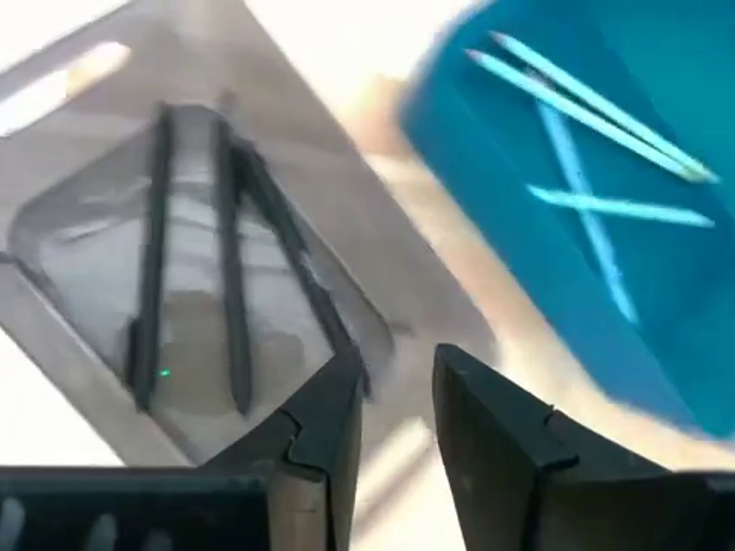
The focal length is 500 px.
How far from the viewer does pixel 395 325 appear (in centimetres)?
27.1

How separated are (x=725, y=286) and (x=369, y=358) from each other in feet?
0.854

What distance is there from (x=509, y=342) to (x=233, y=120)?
7.75 inches

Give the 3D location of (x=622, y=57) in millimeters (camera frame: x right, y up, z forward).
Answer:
(167, 144, 336)

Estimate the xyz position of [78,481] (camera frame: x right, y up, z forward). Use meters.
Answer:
(-0.021, -0.015, 0.034)

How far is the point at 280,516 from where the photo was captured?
0.133 feet

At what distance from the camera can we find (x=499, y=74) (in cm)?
29.6

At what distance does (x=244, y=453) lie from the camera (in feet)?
0.198

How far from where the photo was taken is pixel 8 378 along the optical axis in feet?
0.681

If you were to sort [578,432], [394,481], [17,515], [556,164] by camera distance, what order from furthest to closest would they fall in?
[556,164]
[394,481]
[578,432]
[17,515]

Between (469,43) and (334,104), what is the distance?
8.0 cm

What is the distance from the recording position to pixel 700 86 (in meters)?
0.327

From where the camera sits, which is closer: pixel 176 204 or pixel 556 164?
pixel 176 204

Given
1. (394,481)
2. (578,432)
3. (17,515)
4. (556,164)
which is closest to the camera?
(17,515)

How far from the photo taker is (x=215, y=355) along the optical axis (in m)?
0.237

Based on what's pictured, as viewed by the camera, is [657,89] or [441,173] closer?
[441,173]

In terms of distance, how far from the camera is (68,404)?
0.215m

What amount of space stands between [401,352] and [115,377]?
0.472ft

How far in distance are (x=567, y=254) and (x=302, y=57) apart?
0.169 m

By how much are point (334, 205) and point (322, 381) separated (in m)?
0.188

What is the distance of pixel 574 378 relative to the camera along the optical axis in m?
0.310

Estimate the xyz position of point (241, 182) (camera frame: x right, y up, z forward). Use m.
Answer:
(-0.064, 0.047, 0.247)

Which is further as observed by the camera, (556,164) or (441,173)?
(556,164)
